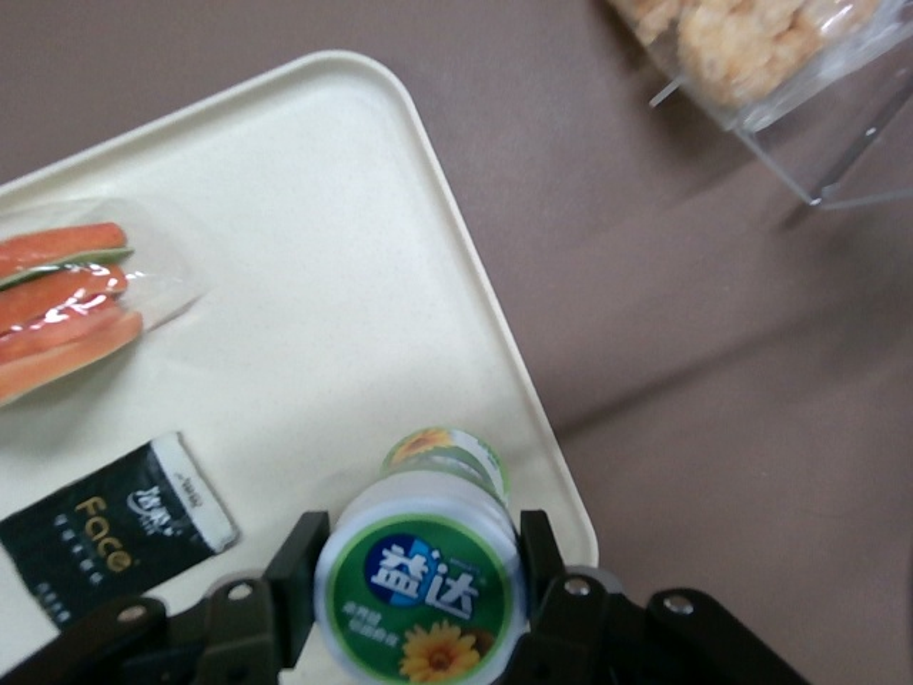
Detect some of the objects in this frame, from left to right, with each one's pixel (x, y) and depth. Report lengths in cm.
bagged orange carrot sticks: [80, 281]; 21.2 cm
dark green packet: [136, 523]; 21.8 cm
white tray: [348, 308]; 24.3 cm
clear plastic bag snack: [749, 63]; 18.9 cm
clear acrylic stand: [850, 144]; 24.6 cm

